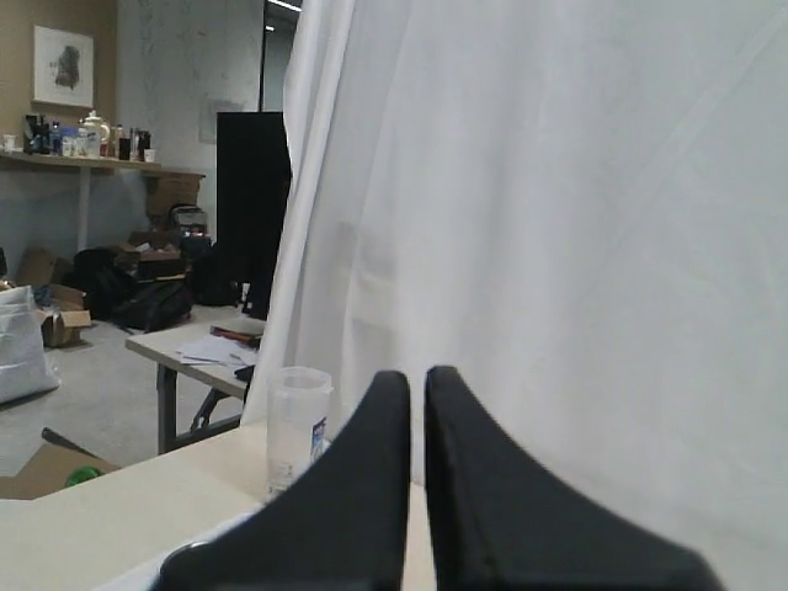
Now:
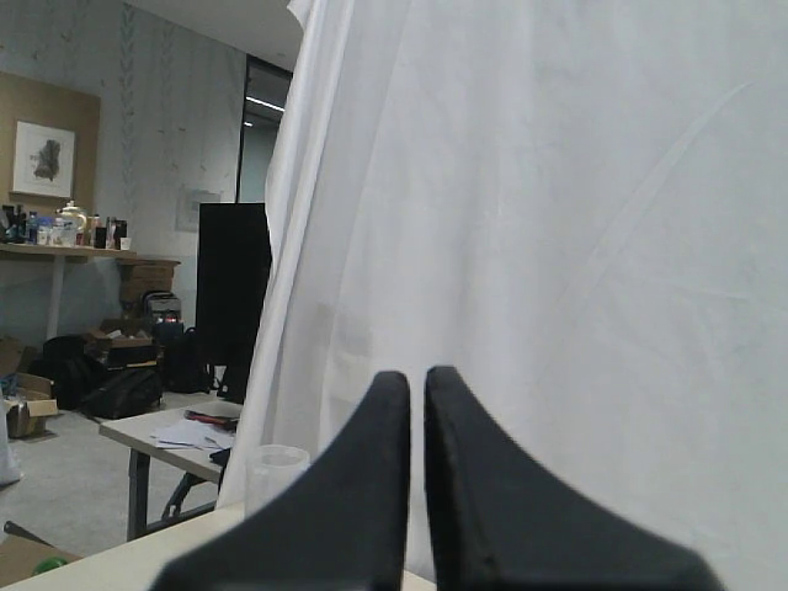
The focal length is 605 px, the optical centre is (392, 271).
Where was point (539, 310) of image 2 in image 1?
[581, 234]
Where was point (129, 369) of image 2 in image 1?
[159, 282]
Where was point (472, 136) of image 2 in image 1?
[512, 34]
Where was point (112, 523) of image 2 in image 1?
[147, 430]
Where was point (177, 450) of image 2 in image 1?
[202, 366]
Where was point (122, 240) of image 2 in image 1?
[146, 152]
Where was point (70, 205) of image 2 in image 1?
[93, 114]
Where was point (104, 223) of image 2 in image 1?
[127, 134]
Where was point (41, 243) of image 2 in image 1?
[65, 154]
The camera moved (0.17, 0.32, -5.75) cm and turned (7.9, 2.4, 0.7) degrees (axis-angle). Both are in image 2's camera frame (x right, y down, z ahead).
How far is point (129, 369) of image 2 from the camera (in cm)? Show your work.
Match in image 1: (159, 282)
Lens distortion: small
Corrected for the turn = (159, 282) rotated by (-7.9, -2.4, -0.7) degrees = (127, 370)
Parallax in x = 127 - 129 = -2 px, too small to triangulate
Estimated depth ≈ 435.0 cm
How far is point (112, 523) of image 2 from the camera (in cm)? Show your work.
Match in image 1: (147, 430)
Lens distortion: small
Corrected for the turn = (147, 430) rotated by (-7.9, -2.4, -0.7) degrees = (107, 531)
Parallax in y = 531 - 523 = 8 px, too small to triangulate
Estimated depth ≈ 254.4 cm
